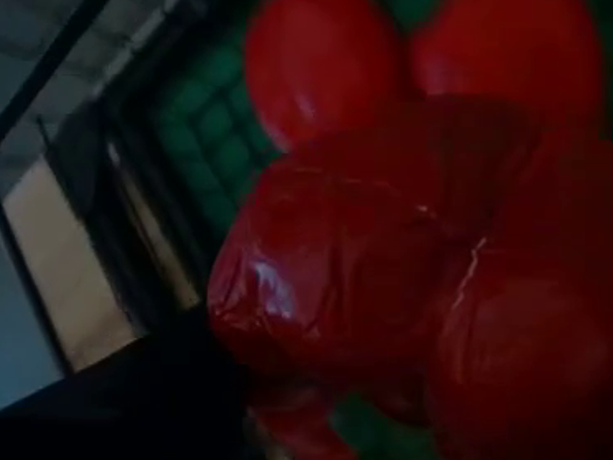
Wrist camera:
camera distance the spot at (66, 333) minus the spot at (302, 256) = 32 centimetres
front-most of the spot at (172, 307), the spot at (330, 426) = the spot at (330, 426)
d(the spot at (330, 426), the spot at (447, 348)) = 3 centimetres
Euclidean distance the red pepper at (457, 312) to the spot at (66, 333) = 38 centimetres
the red pepper at (457, 312) range from camera = 7 centimetres
the spot at (302, 256) / the spot at (172, 307) distance = 29 centimetres
